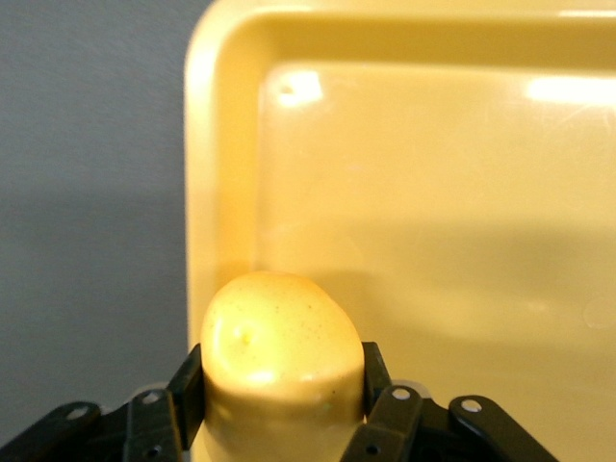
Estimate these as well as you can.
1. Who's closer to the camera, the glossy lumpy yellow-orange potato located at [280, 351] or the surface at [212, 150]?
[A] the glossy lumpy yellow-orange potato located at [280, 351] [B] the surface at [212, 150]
A
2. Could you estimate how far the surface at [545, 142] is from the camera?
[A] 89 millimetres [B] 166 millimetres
B
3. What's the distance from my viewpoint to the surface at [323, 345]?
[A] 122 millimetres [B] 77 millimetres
A
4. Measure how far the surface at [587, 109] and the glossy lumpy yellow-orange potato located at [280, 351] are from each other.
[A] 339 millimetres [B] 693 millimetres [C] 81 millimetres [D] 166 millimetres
D
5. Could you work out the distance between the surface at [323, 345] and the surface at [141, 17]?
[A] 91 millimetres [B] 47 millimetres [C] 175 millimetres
C
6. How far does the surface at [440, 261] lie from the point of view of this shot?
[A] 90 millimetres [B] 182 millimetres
B
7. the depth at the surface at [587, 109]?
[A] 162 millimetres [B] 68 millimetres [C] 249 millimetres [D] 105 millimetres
A
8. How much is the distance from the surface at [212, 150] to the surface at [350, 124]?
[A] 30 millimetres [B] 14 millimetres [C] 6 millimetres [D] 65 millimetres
D
